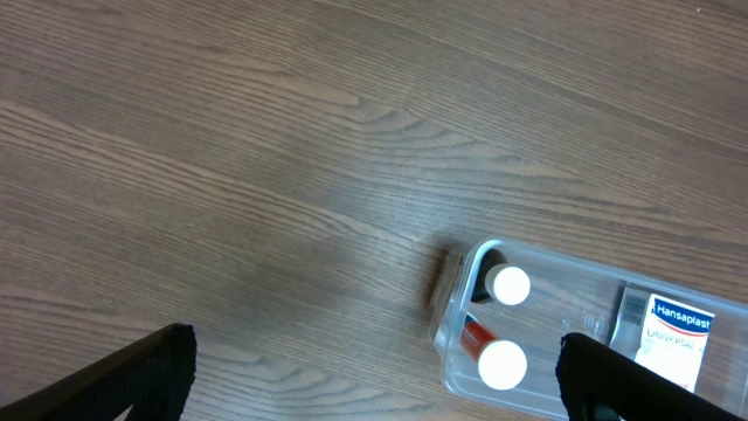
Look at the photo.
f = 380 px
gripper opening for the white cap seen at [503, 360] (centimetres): 3.4
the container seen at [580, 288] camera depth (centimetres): 41.9
